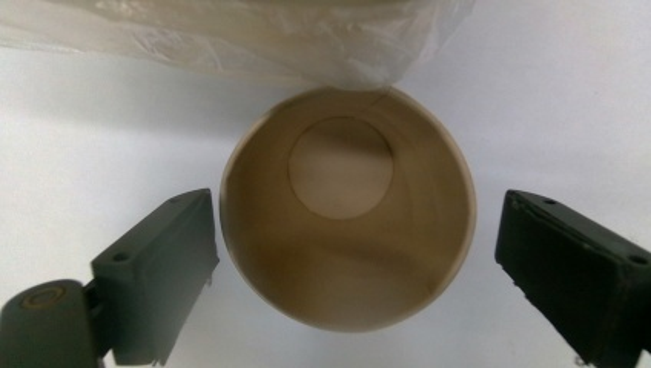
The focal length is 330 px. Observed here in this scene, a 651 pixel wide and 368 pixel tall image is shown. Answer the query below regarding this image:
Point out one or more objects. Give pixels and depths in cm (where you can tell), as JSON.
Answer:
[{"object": "tan paper cup", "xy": [347, 207], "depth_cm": 17.3}, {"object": "crinkled clear plastic liner", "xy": [231, 39]}]

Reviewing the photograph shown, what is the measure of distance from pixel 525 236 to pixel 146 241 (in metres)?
0.090

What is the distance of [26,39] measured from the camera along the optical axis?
15.7 cm

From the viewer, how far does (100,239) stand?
18.3 cm

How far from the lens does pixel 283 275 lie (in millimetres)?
115

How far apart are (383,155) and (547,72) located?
0.088 m

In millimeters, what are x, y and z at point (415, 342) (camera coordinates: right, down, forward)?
(52, 92, 192)

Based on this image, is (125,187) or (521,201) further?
(125,187)

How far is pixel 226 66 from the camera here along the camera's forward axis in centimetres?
16.0

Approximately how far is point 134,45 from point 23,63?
5.9cm

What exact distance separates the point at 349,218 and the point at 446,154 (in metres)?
0.084

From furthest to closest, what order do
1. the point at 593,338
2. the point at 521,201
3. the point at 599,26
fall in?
1. the point at 599,26
2. the point at 521,201
3. the point at 593,338

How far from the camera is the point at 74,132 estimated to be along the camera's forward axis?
17.1 cm

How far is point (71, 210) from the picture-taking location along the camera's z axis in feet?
0.591

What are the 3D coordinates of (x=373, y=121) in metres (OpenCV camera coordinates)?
(0.023, -0.029, 0.158)

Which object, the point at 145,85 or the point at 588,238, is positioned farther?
the point at 145,85

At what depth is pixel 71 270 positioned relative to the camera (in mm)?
188

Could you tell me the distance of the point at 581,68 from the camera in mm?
159
